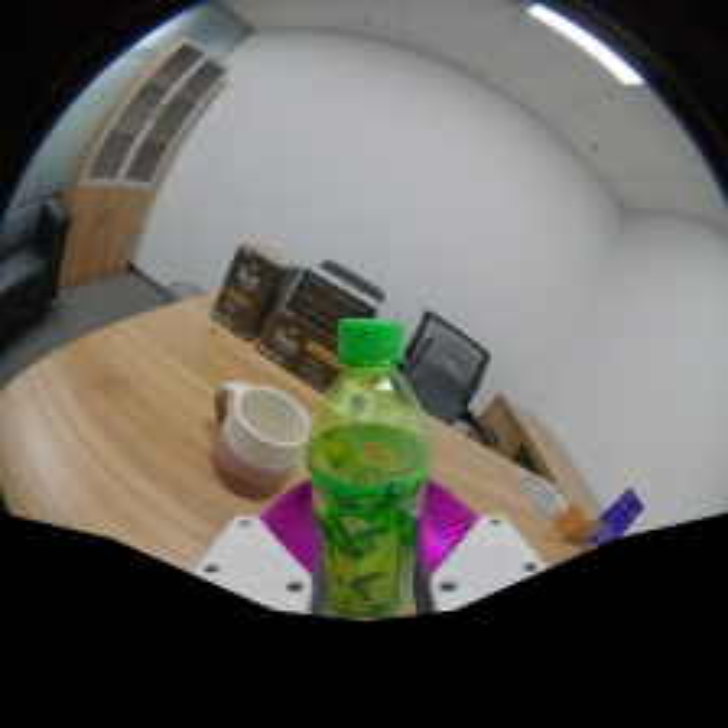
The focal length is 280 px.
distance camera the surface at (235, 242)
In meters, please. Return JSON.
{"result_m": 1.60}

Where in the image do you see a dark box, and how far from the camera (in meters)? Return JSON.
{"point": [255, 294], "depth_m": 0.44}

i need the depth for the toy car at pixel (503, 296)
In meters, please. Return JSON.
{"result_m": null}

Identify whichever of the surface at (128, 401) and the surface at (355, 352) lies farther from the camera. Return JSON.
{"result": "surface at (128, 401)"}

